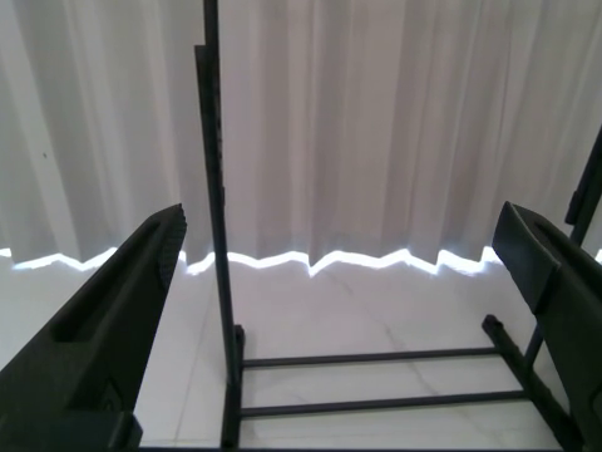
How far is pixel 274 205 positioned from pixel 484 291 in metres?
0.742

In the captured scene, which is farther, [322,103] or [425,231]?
[425,231]

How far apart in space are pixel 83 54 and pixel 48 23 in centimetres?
10.1

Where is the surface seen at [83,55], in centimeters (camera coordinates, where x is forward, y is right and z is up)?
(109.8, -58.0, 45.5)

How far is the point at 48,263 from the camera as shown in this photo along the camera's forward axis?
1.330 meters

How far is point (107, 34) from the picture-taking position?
1.063 metres

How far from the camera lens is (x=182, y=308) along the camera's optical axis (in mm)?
1205

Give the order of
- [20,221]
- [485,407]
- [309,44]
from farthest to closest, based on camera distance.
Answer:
[20,221], [309,44], [485,407]

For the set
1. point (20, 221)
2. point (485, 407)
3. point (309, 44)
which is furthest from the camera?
point (20, 221)

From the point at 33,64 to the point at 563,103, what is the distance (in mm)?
1525

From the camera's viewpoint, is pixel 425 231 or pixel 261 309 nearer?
pixel 261 309

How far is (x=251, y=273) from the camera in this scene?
135.6 centimetres

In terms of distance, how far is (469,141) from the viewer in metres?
1.270

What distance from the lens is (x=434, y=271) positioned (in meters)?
1.404

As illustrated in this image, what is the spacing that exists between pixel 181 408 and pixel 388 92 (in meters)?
0.996

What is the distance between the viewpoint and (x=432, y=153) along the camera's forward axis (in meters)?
1.286

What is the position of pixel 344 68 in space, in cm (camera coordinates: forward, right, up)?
(116.3, 12.5, 44.8)

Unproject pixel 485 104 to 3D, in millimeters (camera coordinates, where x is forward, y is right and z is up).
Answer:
(1230, 564, 368)

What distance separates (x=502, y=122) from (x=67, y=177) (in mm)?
1330

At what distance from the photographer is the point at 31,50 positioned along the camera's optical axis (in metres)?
1.066

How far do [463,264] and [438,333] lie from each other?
37.4 cm

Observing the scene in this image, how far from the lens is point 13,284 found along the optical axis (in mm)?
1243
